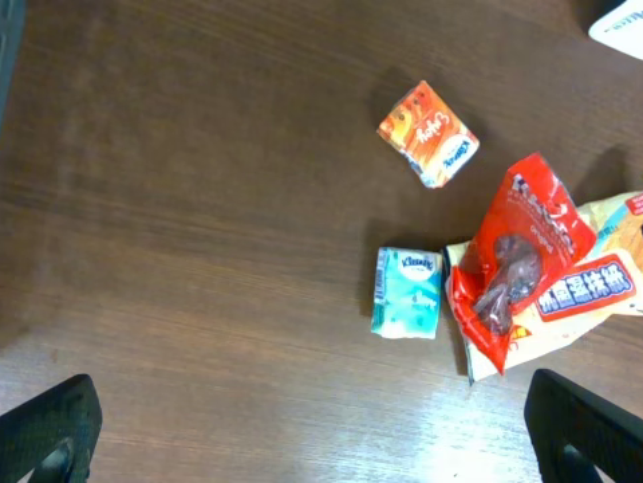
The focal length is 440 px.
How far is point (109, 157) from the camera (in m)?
0.341
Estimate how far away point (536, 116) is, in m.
0.408
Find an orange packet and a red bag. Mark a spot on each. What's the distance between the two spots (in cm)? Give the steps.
Orange packet: at (423, 129), depth ≈ 35.7 cm
Red bag: at (533, 239), depth ≈ 35.0 cm
Gap in the image plane ≈ 12.6 cm
Depth gap = 35.7 - 35.0 = 0.7 cm
Total distance = sqrt(gap in the image plane^2 + depth gap^2) = sqrt(12.6^2 + 0.7^2) = 12.6 cm
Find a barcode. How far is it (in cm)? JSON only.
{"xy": [382, 254], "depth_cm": 37.4}
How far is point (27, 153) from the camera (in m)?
0.328
